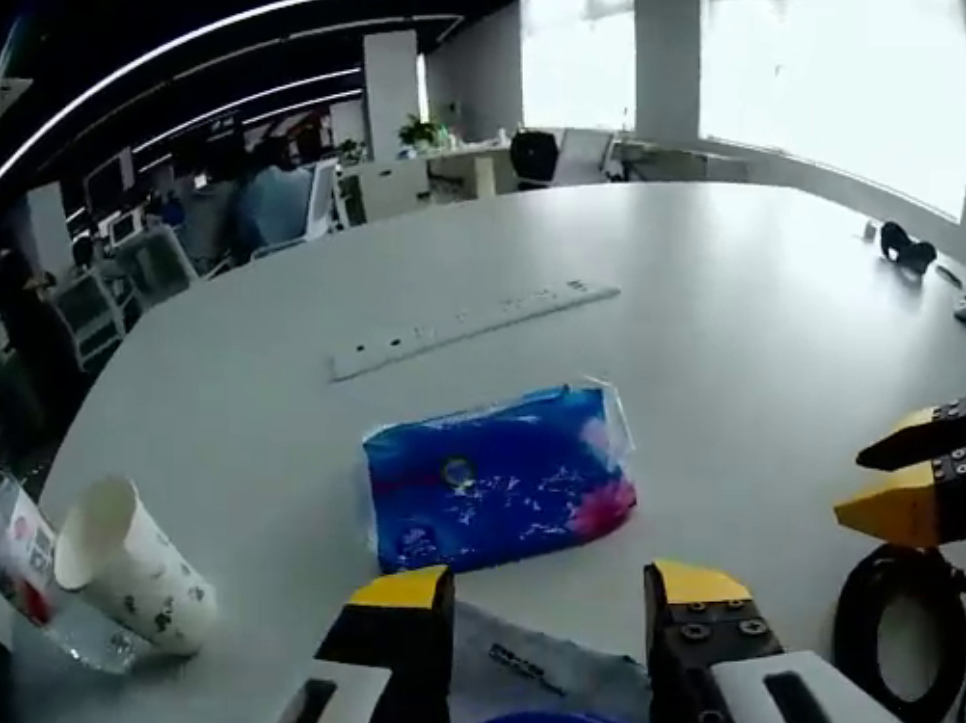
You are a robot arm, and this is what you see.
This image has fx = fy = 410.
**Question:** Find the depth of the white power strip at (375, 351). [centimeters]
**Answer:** approximately 33.4 cm

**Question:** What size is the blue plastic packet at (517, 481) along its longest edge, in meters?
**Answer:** approximately 0.132 m

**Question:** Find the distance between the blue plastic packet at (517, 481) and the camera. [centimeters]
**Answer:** approximately 20.6 cm

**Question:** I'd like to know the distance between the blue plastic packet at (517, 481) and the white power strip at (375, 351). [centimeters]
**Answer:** approximately 20.1 cm

